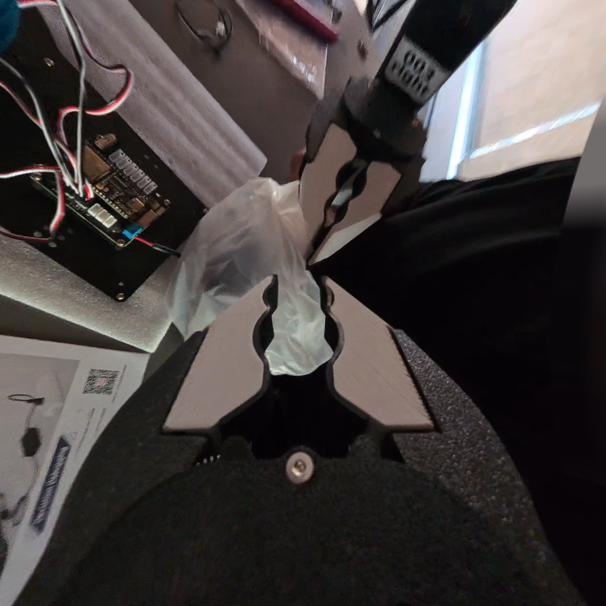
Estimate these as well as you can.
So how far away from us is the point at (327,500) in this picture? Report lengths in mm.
approx. 47 mm
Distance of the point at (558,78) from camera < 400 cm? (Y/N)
Y
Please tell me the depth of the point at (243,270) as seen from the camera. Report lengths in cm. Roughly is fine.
approx. 16 cm
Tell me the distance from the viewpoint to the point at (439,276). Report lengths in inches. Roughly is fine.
approx. 11 in
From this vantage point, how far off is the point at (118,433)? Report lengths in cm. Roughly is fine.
approx. 6 cm
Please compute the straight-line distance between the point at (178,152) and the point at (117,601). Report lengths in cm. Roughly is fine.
approx. 32 cm
